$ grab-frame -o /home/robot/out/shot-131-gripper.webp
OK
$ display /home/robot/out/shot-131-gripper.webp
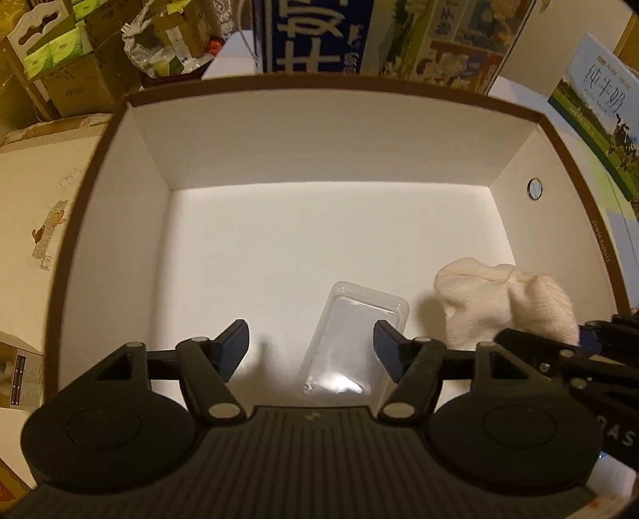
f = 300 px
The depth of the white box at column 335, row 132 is 213 millimetres.
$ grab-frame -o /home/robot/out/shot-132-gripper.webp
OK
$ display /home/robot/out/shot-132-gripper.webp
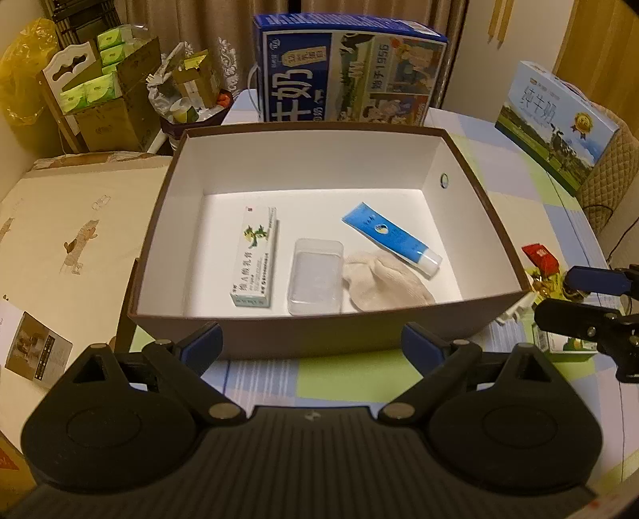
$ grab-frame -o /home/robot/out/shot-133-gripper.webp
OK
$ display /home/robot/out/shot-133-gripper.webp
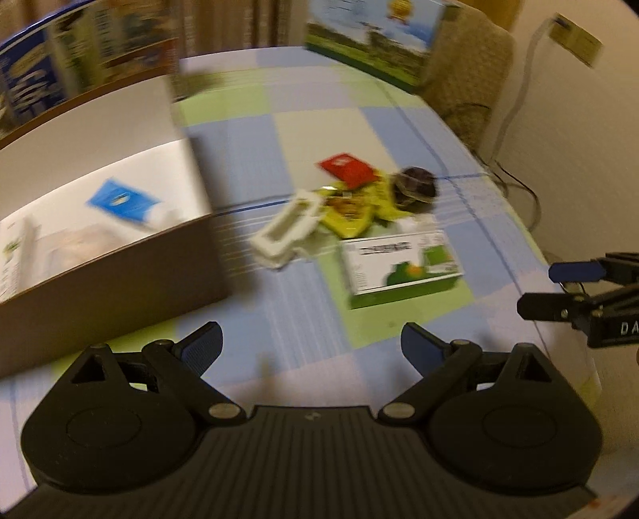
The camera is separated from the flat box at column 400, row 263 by 260 millimetres.
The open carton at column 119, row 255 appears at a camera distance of 145 millimetres.
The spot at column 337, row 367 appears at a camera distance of 236 millimetres.
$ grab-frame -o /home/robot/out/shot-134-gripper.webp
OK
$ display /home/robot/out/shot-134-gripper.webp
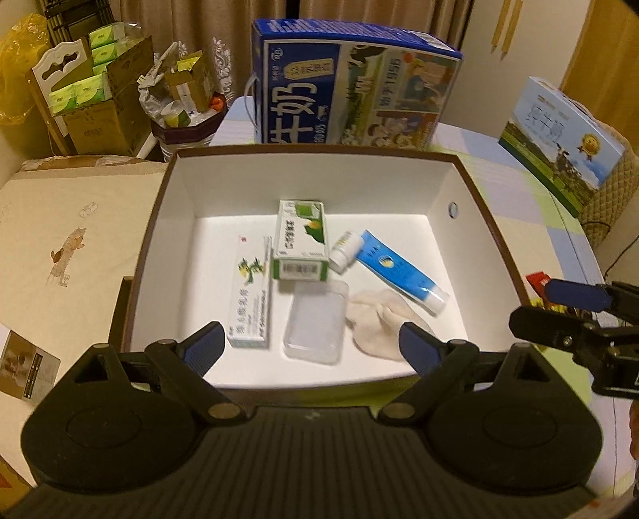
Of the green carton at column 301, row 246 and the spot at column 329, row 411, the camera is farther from the green carton at column 301, row 246.
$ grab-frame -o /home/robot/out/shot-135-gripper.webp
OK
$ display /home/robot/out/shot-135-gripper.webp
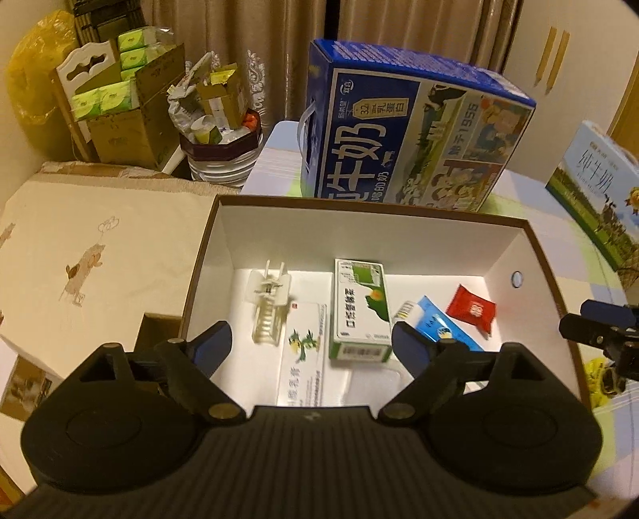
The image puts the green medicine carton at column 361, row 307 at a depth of 275 millimetres.
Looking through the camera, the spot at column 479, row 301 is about 316 millimetres away.
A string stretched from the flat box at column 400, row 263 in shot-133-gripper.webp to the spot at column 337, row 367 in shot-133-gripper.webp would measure 106 millimetres.
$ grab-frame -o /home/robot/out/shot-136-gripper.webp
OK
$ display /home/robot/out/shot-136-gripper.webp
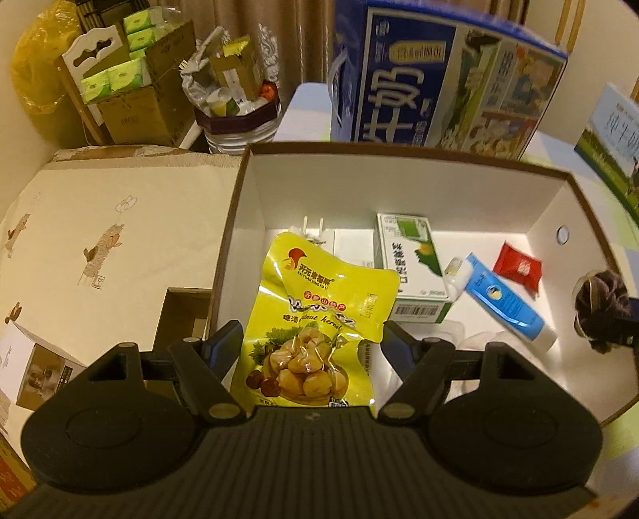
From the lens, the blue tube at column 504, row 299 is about 265 millimetres away.
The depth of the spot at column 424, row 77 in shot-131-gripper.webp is 260 millimetres.
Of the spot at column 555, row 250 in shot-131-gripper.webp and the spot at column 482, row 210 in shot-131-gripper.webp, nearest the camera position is the spot at column 555, row 250 in shot-131-gripper.webp.
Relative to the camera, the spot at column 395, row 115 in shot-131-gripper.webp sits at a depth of 198 millimetres.
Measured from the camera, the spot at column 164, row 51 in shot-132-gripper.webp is 1220 millimetres away.
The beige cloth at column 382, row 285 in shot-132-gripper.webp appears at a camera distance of 294 millimetres.
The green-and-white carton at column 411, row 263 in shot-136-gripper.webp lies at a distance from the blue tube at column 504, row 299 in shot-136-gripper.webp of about 126 millimetres.
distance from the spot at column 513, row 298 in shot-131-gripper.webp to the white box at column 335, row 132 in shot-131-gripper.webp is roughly 167 millimetres
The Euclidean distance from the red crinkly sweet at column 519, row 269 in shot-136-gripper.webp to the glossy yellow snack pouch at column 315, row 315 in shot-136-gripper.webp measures 258 millimetres.
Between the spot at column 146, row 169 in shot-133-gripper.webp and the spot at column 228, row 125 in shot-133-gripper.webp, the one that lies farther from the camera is the spot at column 228, row 125 in shot-133-gripper.webp.
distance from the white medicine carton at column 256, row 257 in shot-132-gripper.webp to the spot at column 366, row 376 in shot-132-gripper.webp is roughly 175 millimetres
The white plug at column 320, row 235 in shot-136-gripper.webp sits 315 millimetres from the camera.
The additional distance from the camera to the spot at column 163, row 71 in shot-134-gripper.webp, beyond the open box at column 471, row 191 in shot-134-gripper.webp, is 517 millimetres.
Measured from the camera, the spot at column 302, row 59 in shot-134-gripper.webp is 288 millimetres away.
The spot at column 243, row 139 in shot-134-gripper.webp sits 497 millimetres from the camera.
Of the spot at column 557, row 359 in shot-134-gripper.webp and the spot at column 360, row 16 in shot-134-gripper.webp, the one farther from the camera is the spot at column 360, row 16 in shot-134-gripper.webp.
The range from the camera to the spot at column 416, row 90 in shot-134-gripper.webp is 352 millimetres.
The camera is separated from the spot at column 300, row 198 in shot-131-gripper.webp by 261 millimetres.
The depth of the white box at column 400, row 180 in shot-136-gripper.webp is 258 millimetres.
